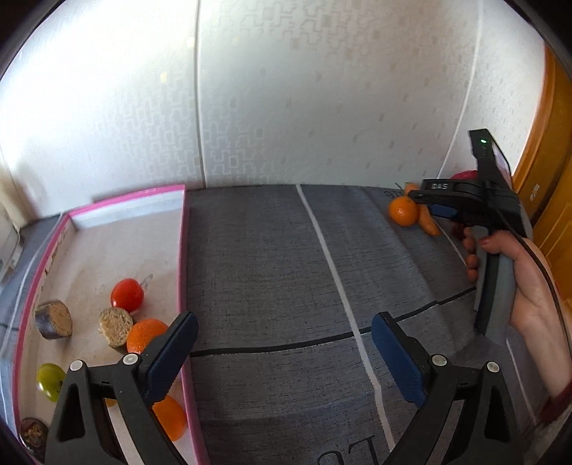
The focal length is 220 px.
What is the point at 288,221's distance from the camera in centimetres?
23.8

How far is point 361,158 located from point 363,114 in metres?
0.067

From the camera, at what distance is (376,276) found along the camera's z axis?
0.197 meters

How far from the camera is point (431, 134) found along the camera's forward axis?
0.829ft

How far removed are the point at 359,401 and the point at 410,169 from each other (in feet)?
1.107

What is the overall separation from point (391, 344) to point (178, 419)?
119 millimetres

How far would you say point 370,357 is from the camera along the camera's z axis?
14.2 centimetres

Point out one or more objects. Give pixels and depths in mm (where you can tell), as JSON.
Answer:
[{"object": "grey cloth", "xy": [272, 272], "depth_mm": 191}, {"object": "box", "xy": [182, 250], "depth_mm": 170}, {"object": "red tomato", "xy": [127, 295], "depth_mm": 136}, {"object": "green tomato", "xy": [49, 380]}]

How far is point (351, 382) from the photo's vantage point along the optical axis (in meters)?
0.129

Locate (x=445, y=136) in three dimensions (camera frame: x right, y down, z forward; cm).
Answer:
(27.0, -18.8, 25.5)

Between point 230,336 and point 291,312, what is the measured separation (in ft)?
0.166

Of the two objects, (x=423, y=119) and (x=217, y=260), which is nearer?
(x=217, y=260)

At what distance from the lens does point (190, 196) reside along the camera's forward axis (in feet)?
0.839

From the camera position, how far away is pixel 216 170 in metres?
0.259

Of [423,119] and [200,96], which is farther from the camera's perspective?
[423,119]

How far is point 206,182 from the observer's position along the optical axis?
0.270 metres

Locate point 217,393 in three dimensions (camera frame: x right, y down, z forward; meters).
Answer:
(-0.044, 0.095, 0.117)

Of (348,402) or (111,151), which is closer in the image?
(348,402)
